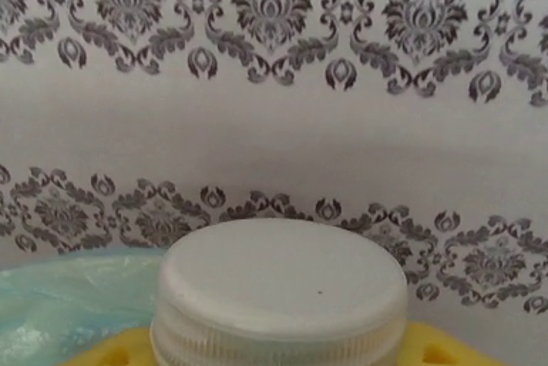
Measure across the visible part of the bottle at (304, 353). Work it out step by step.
Physical size ≈ 3.3 cm
Edges: (155, 353), (397, 353)
Apparent size = 397 − 155 = 242 px
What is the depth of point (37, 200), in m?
0.312
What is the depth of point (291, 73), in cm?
23.9
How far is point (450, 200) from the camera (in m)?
0.269
